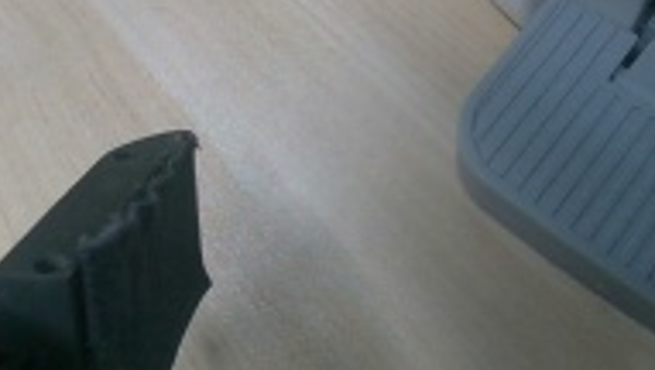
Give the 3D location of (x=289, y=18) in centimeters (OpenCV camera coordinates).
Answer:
(-0.7, -3.3, 14.4)

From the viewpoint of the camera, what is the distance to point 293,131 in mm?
132

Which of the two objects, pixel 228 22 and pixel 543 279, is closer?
pixel 543 279

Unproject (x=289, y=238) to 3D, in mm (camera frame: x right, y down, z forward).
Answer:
(-6, 8, 122)

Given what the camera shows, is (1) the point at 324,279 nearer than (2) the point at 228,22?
Yes

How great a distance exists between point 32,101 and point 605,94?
0.099 m

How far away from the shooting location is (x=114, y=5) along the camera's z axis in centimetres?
14.7

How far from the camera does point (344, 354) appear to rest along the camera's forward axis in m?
0.112

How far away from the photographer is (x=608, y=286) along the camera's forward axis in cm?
11.2

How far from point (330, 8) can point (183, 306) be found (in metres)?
0.078

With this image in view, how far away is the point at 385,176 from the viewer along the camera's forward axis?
12.7 cm

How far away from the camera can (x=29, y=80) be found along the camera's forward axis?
5.43 inches

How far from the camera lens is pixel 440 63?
13.8 centimetres

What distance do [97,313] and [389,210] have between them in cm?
6.5

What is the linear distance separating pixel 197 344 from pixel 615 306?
6.4cm

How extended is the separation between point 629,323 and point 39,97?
0.351 feet

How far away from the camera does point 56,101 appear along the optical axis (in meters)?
0.136

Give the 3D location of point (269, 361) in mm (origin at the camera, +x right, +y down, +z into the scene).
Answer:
(-8, 26, 112)

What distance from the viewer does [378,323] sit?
0.376 ft

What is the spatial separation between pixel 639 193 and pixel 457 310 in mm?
33
